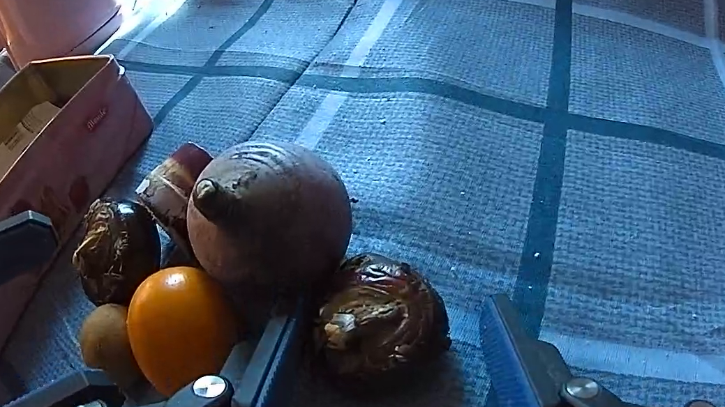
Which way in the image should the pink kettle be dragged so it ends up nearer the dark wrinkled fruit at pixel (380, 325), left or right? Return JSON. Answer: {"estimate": "right"}
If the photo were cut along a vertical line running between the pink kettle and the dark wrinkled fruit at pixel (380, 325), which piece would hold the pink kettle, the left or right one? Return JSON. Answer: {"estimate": "left"}
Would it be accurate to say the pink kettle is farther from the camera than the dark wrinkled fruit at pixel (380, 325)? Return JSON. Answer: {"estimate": "yes"}
